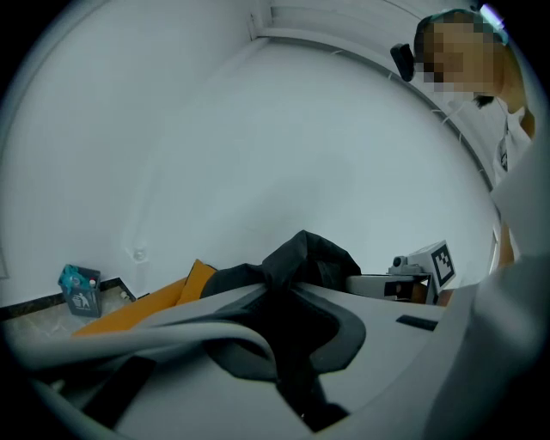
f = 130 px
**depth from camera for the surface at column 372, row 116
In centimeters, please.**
around 70.7cm

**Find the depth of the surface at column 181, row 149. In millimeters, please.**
around 667mm

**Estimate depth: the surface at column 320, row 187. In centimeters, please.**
around 65.7cm

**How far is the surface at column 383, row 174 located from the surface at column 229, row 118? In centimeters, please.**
around 105.0cm

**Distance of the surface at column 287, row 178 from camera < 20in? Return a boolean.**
false

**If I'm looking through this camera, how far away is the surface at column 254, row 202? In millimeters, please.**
around 654mm

